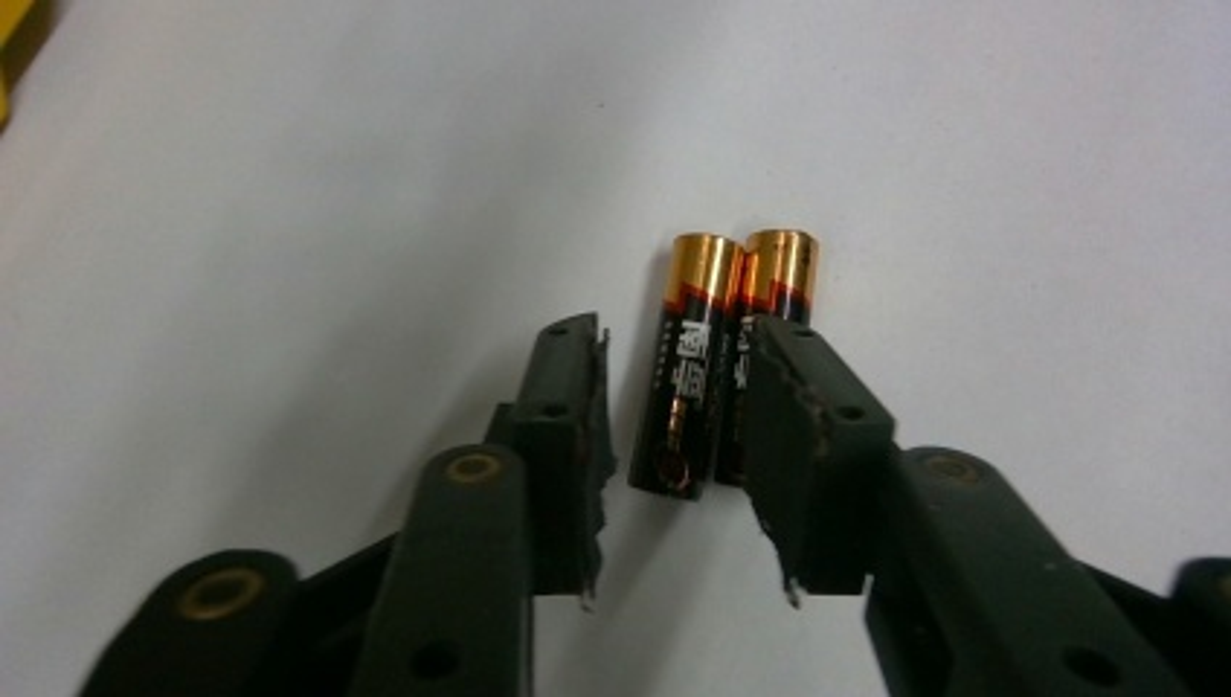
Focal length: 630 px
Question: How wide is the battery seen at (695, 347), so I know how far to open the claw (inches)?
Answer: roughly 0.5 in

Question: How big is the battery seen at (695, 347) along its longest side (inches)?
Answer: roughly 1.9 in

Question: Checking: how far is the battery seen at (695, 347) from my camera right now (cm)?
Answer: roughly 11.6 cm

